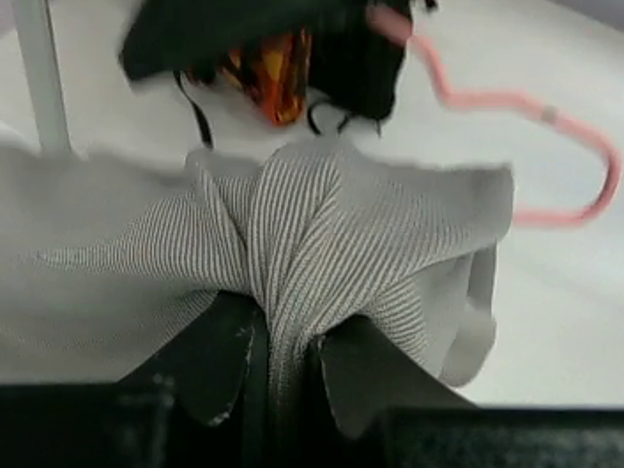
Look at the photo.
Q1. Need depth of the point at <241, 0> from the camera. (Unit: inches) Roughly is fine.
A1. 8 inches.

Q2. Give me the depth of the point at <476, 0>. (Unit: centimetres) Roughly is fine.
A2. 82 centimetres.

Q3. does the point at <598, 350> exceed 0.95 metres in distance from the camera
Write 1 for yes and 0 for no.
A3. 0

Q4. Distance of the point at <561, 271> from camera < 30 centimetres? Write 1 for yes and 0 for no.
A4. 0

